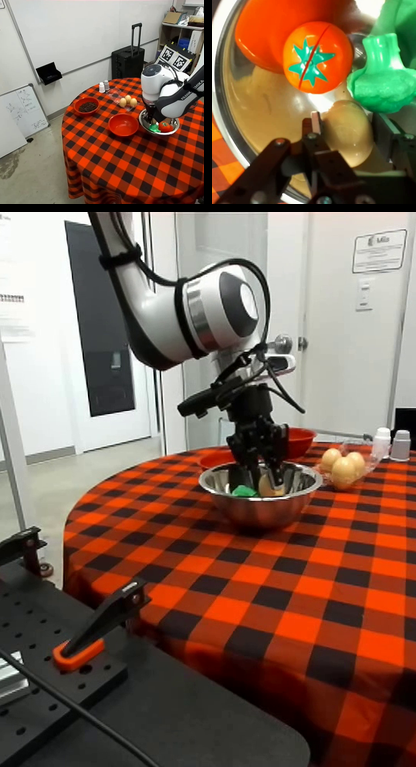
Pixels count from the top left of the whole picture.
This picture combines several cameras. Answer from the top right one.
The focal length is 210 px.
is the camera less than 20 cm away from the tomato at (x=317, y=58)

yes

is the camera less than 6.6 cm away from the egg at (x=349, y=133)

no

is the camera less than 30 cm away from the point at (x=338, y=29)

yes

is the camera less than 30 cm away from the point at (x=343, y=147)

yes

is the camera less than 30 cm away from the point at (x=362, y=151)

yes

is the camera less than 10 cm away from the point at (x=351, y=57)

no

